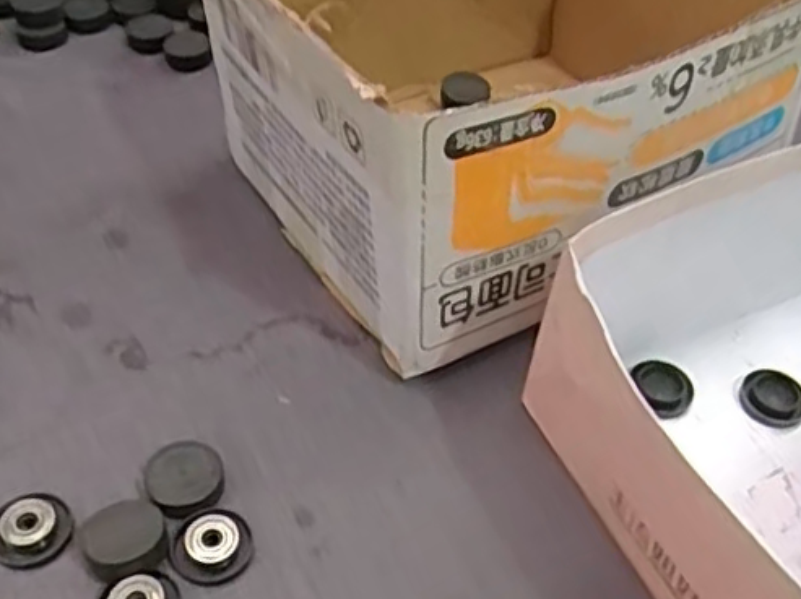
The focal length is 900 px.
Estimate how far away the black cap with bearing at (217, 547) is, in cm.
36.9
